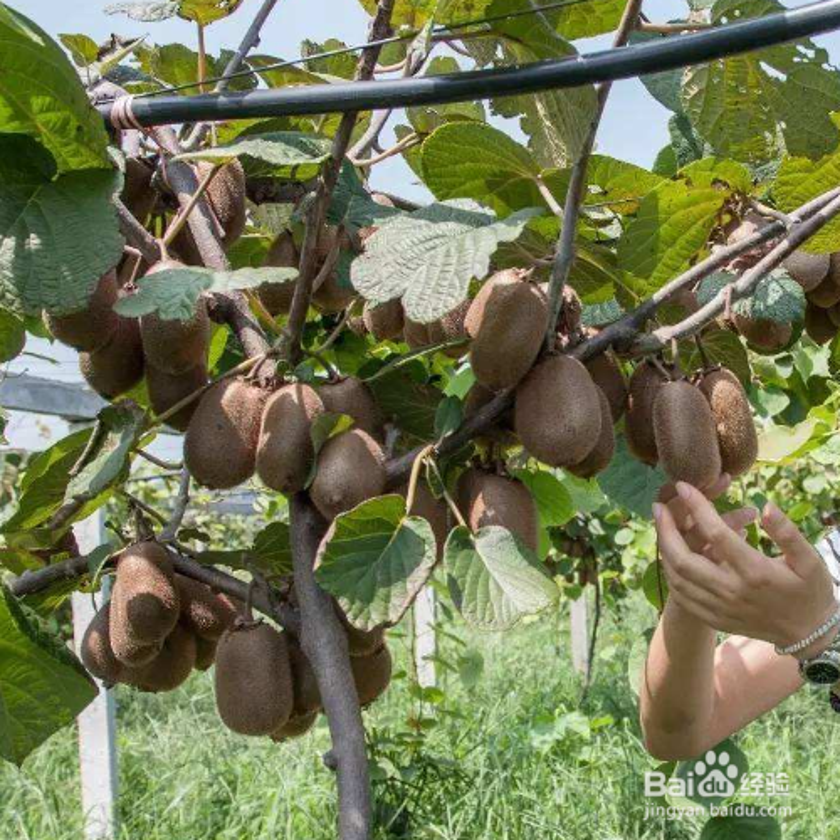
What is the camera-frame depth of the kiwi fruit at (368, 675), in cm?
100.7
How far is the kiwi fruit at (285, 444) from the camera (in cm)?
84.6
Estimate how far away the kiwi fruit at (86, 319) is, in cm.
85.0
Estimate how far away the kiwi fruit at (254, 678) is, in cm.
94.1
